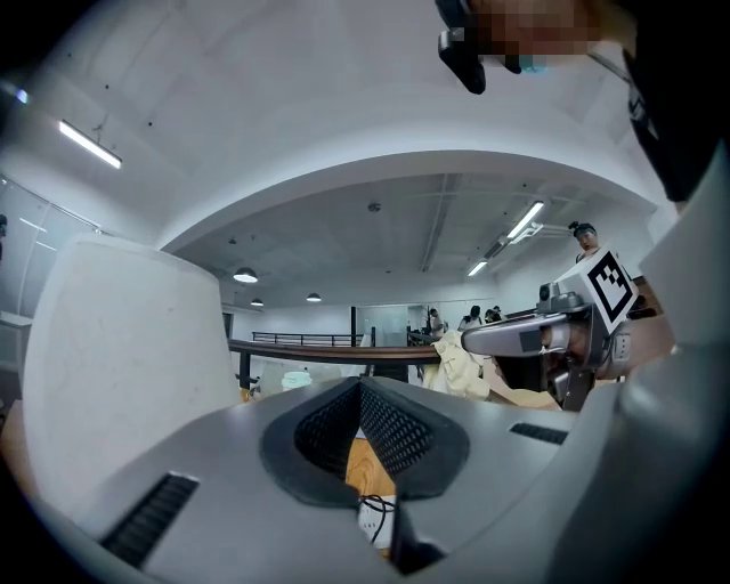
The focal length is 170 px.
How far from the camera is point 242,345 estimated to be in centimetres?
90.7

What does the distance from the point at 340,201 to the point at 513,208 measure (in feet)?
11.55

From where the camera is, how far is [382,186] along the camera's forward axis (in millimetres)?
2572

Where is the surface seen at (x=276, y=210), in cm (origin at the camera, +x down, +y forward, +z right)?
(-157.0, 289.7, -165.0)

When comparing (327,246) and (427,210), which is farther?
(327,246)

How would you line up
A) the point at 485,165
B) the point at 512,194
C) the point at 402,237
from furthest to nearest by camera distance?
the point at 402,237 > the point at 512,194 > the point at 485,165

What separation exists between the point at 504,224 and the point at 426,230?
1922mm

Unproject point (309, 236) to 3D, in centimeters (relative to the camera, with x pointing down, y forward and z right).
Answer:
(-129.7, 377.9, -123.9)

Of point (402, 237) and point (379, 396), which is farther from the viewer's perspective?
point (402, 237)

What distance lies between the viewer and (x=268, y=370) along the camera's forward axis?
0.61 m

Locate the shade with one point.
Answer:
[120, 341]

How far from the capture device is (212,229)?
4.913 feet

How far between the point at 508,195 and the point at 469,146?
2708 millimetres

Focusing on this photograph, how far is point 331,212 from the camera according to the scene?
3.11 metres

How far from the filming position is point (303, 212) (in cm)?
304.4

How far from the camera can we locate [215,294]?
0.371 feet

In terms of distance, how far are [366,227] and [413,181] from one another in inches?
54.97

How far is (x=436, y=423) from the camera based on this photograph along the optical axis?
51mm

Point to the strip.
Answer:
(373, 519)
